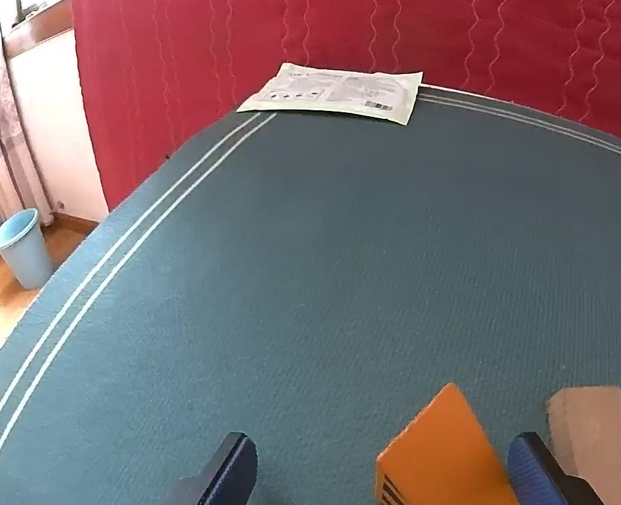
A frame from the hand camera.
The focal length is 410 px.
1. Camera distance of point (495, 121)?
Approximately 31 cm.
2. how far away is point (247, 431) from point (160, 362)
Approximately 5 cm.
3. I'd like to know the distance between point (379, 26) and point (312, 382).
Approximately 37 cm.
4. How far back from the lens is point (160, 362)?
Approximately 16 cm.
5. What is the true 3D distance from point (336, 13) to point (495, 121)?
Approximately 21 cm.
